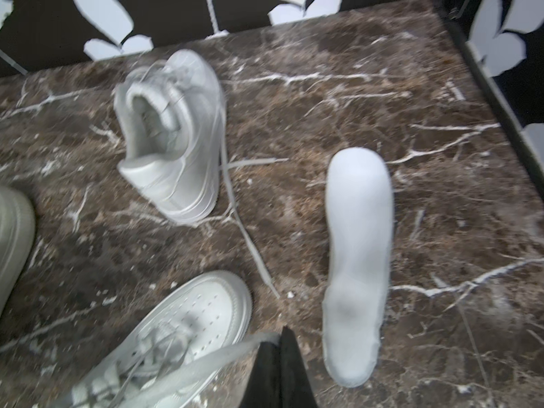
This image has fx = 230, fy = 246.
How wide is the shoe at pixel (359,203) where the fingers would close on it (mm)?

61 mm.

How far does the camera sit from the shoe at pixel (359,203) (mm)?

277 mm.

